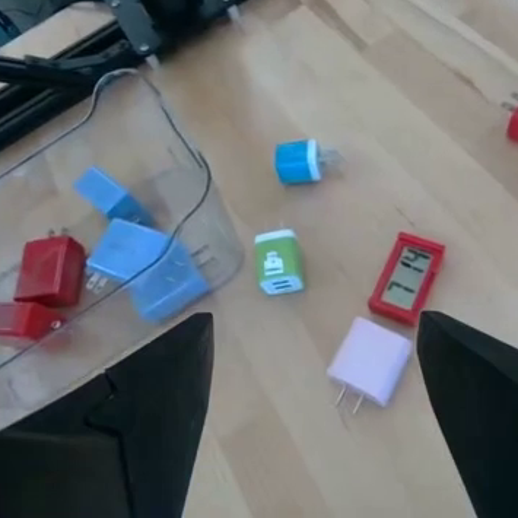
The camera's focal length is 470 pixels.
(1) Considering the gripper fingers open to 1 centimeter, is the red clock @ (416, 256) narrow enough to fit between them? (yes/no)
Solution: No
(2) Considering only the image's vertical axis, to reach the pink charger @ (371, 359), which way does the red clock @ (416, 256) need to move?
Solution: down
